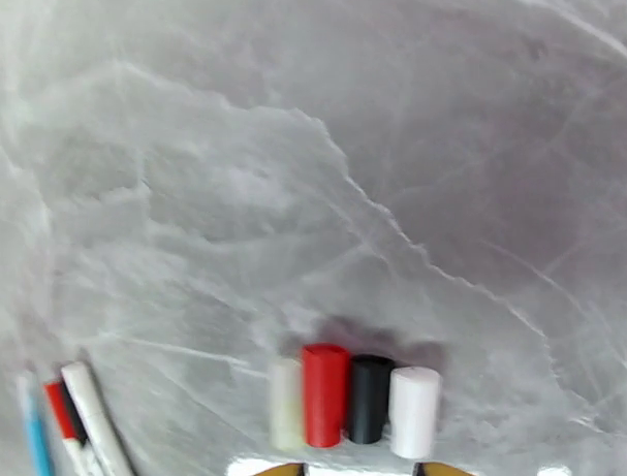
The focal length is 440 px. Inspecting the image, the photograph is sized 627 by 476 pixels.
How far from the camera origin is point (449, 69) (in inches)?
5.84

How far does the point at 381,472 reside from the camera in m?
0.156

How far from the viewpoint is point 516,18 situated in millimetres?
138

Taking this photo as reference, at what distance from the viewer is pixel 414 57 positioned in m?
0.153

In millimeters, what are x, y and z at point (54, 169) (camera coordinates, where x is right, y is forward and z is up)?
(-167, 237, 45)

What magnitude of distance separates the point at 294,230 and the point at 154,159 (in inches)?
3.33

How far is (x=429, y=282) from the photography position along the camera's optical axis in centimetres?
15.1

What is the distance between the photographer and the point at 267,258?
17.5 cm

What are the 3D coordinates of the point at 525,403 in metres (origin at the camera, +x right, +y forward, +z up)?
(0.076, 0.136, -0.059)

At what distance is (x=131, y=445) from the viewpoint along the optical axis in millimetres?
210

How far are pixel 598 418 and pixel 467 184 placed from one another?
4.00 inches

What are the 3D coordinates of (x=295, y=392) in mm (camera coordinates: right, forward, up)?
(-8, 161, -59)

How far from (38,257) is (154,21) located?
164mm

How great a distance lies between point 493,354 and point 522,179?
63 mm

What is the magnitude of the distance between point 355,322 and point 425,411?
42 mm

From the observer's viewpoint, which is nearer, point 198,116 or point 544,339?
point 544,339

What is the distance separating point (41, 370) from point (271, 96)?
238 mm

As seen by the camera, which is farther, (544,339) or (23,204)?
(23,204)

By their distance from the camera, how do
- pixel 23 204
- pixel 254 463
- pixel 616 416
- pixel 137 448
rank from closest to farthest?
pixel 616 416, pixel 254 463, pixel 137 448, pixel 23 204

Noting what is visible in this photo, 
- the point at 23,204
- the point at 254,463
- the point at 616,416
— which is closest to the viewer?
the point at 616,416

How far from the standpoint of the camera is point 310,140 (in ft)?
0.554

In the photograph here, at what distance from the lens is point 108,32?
0.223m
